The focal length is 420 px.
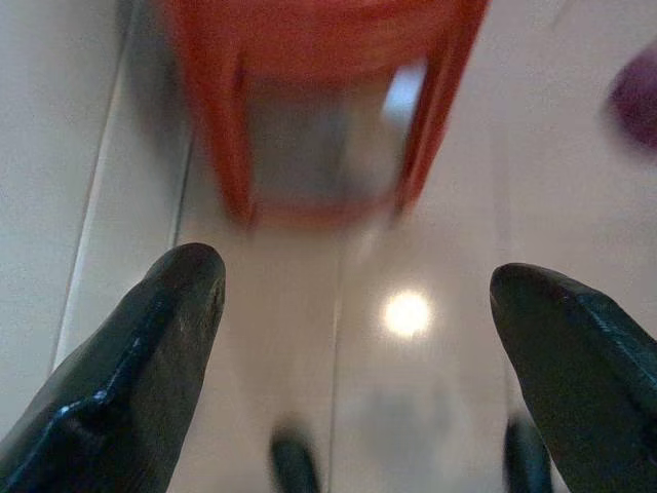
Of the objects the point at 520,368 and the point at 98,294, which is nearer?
the point at 520,368

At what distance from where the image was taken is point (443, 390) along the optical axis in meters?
0.641

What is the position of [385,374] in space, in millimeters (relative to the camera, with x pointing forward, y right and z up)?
(657, 82, -205)

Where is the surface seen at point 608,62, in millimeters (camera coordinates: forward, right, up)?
(807, 531, 351)

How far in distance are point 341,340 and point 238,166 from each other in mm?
313

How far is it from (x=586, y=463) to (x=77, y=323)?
0.459 meters

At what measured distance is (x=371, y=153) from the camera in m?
0.783

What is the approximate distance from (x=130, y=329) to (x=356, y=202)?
2.294ft

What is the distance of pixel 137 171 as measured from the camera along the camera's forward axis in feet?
1.725

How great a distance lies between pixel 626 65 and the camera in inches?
31.70

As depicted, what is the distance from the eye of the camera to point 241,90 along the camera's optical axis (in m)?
0.406

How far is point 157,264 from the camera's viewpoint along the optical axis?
0.281ft

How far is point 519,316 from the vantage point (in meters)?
0.092

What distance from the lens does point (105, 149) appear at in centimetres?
45.6

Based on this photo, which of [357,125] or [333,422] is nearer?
[333,422]

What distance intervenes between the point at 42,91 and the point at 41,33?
0.159 ft

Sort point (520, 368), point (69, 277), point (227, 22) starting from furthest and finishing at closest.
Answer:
point (69, 277) → point (227, 22) → point (520, 368)

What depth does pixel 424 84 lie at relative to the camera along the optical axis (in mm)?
442

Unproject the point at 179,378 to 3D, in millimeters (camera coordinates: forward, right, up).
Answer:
(74, -27, -24)

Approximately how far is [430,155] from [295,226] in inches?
10.37

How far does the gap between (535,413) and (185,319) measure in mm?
72

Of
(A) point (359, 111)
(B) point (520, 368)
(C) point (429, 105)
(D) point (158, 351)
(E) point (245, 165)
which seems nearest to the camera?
(D) point (158, 351)

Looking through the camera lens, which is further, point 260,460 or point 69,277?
point 260,460
